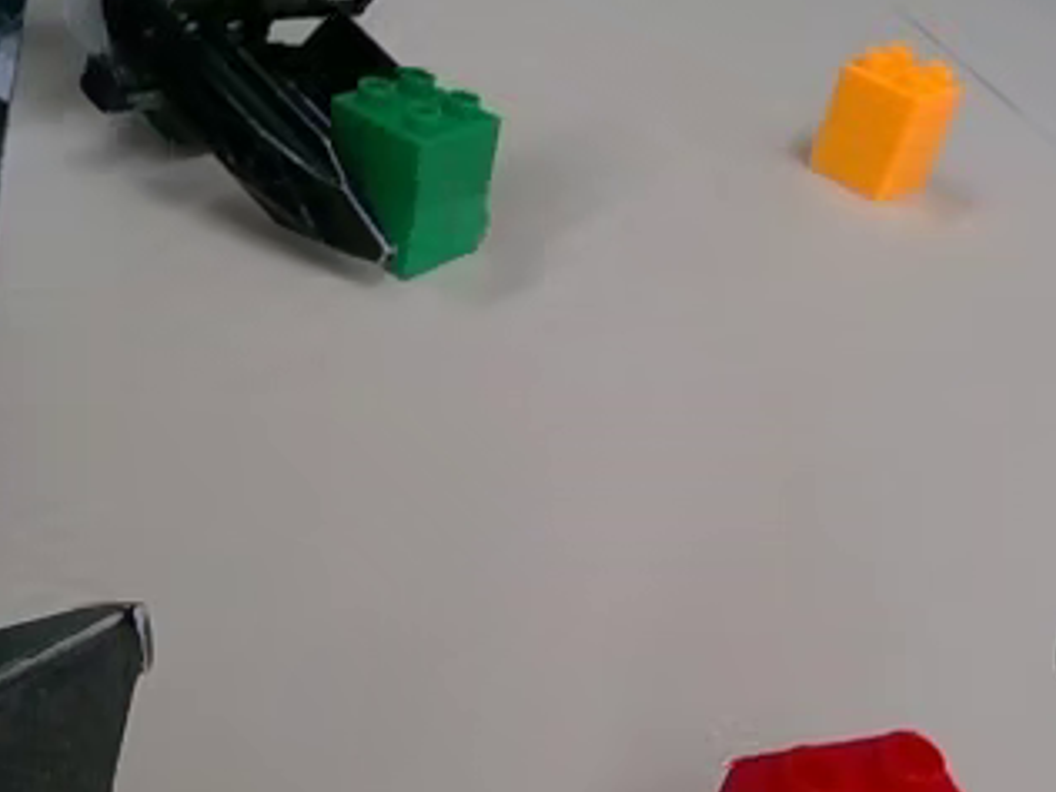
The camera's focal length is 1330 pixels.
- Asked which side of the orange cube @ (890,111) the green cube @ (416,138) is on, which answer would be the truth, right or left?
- left
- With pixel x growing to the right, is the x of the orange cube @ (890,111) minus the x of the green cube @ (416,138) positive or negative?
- positive
